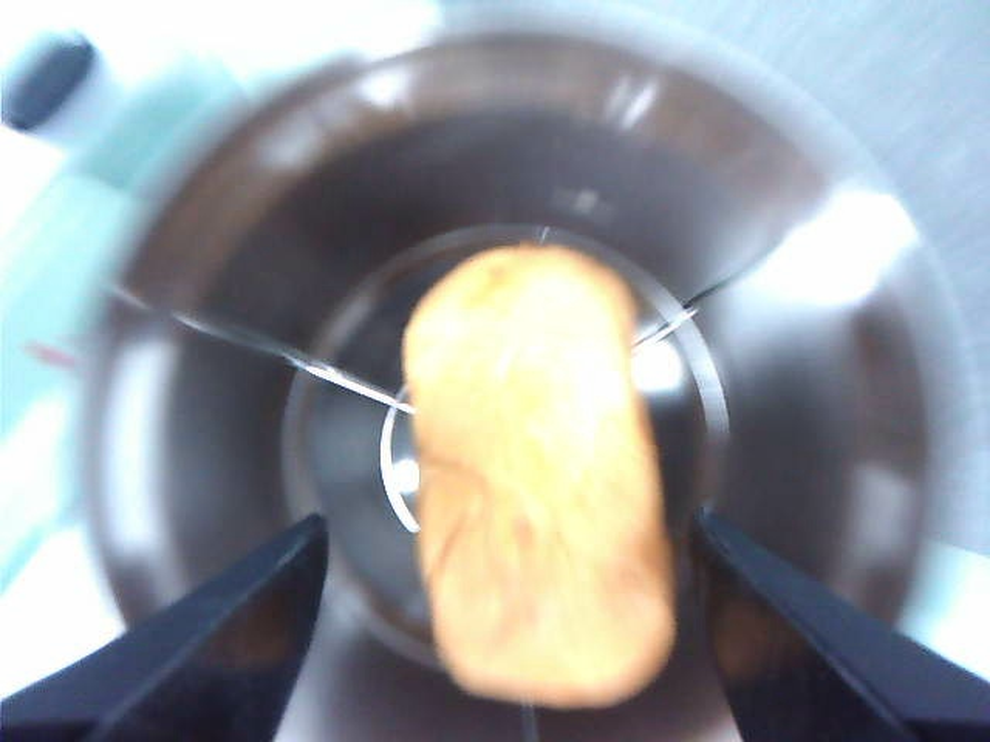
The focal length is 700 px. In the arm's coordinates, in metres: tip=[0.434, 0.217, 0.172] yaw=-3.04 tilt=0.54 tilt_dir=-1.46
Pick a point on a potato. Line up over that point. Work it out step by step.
Potato: pixel (534, 464)
Spot straight below the gripper: (512, 535)
Error right in the picture ~ 0.003 m
Error up in the picture ~ 0.013 m
Picture right, in the arm's axes = (cos(yaw), sin(yaw)) = (cos(-3.04), sin(-3.04)) = (-0.995, -0.101)
Picture up, in the arm's axes = (-sin(yaw), cos(yaw)) = (0.101, -0.995)
Move = error right * picture right + error up * picture up = 0.003 * (-0.995, -0.101) + 0.013 * (0.101, -0.995) = (-0.002, -0.013) m
Target = tip + move = (0.434, 0.217) + (-0.002, -0.013) = (0.432, 0.204) m
Length of the move = sqrt((-0.002)**2 + (-0.013)**2) = 0.013 m
Lined up already (within 0.02 m)? 0.013 < 0.02, so yes
